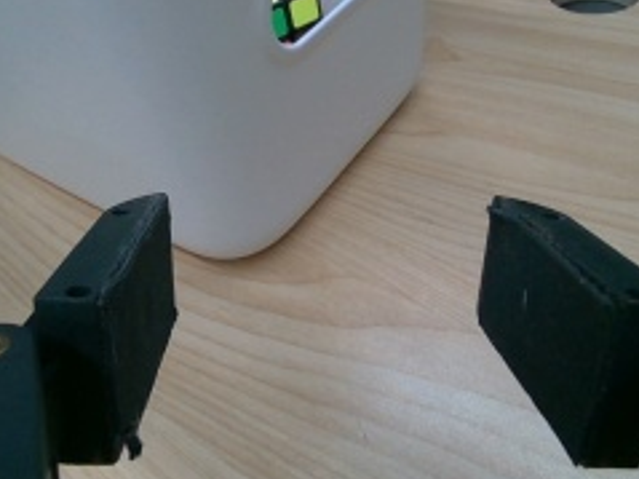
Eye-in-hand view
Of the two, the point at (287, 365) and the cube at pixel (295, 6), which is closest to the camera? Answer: The point at (287, 365)
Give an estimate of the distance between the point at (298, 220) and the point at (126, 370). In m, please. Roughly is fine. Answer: 0.19 m
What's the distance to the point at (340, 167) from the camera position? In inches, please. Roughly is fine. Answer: 10 in
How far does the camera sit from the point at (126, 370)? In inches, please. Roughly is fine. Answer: 3 in
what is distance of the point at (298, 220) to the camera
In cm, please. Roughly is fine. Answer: 26 cm
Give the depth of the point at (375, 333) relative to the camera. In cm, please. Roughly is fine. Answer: 22 cm
